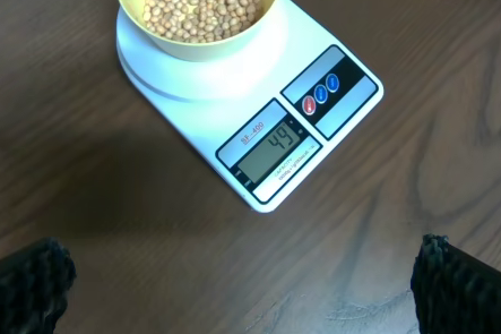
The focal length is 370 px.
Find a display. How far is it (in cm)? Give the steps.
Location: (282, 139)
Endpoints: (246, 175), (291, 129)
Apparent size = √((291 - 246)² + (175 - 129)²) = 64 px
Physical size ≈ 5.1 cm
Distance from the camera = focal length × physical size / apparent size = 370 × 5.1 / 64 = 29.5 cm
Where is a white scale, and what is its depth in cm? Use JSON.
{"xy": [264, 105], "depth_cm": 29.3}
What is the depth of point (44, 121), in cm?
30.8
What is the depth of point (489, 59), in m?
0.337
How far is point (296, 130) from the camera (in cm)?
29.1
